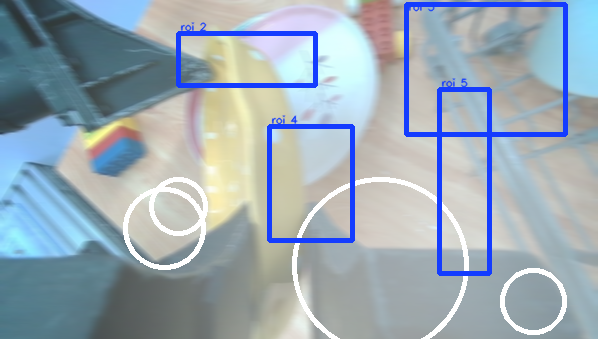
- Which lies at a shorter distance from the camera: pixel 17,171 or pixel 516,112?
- pixel 516,112
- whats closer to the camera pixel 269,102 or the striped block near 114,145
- pixel 269,102
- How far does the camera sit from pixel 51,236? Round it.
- 46 centimeters
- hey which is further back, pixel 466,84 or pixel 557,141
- pixel 557,141
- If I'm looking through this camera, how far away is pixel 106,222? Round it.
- 43 centimeters
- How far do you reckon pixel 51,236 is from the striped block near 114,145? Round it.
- 19 centimeters
